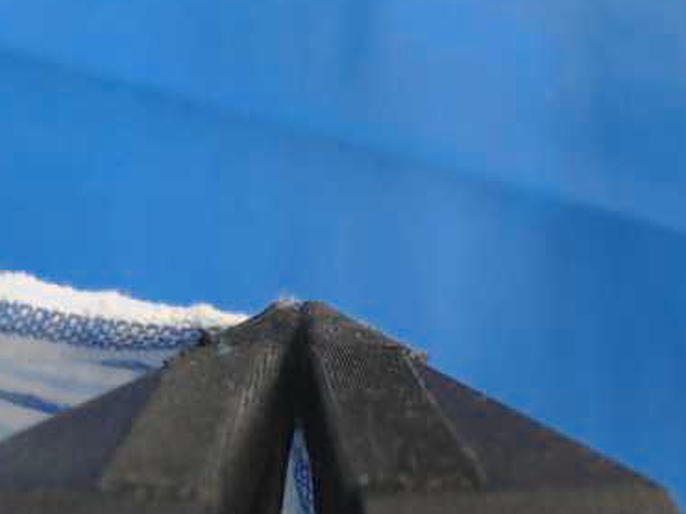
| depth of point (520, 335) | 35.2 cm |
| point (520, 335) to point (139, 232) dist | 11.8 cm |
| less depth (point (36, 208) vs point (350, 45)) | point (36, 208) |
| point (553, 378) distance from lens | 35.0 cm |
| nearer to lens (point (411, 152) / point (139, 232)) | point (139, 232) |
